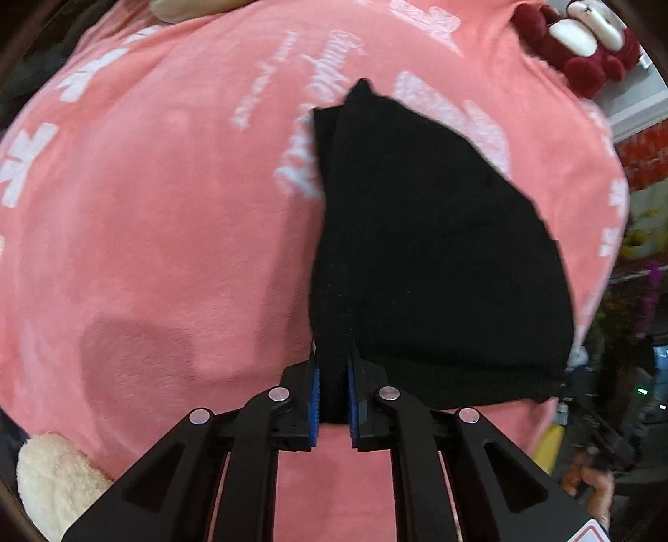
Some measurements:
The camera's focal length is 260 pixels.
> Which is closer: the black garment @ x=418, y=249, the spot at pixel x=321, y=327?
The spot at pixel x=321, y=327
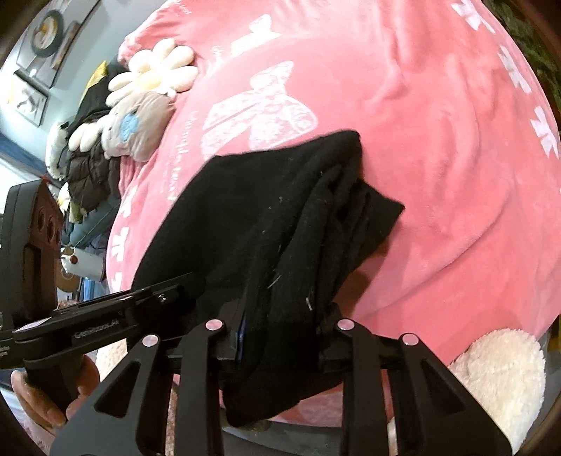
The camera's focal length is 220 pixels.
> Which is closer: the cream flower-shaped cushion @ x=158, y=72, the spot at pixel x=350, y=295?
The spot at pixel x=350, y=295
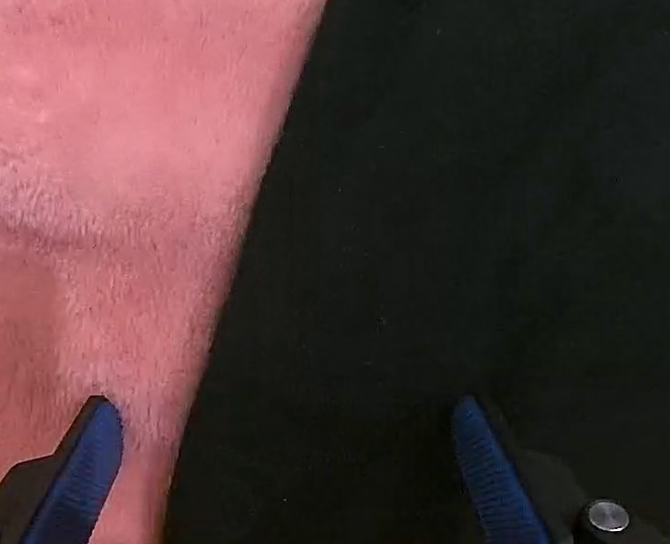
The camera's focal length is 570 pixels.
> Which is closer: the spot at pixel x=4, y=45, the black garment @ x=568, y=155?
The spot at pixel x=4, y=45
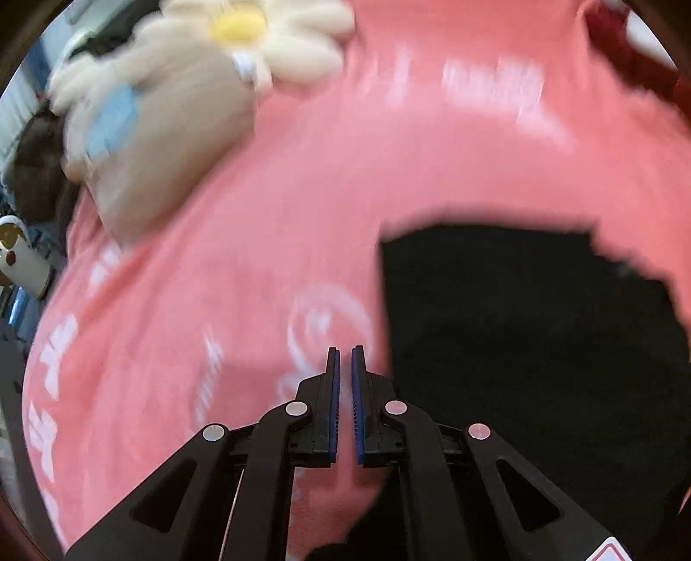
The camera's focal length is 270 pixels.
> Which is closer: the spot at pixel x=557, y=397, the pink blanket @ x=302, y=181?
The spot at pixel x=557, y=397
